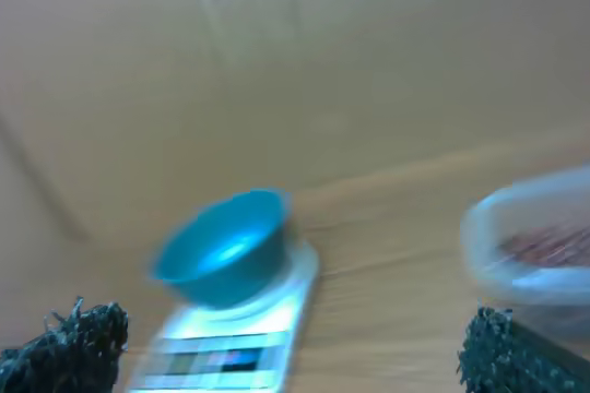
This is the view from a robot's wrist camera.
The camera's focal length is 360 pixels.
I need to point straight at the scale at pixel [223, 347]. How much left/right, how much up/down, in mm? Slide 76 mm to the left and 210 mm down.
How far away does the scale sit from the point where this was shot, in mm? Around 347 mm.
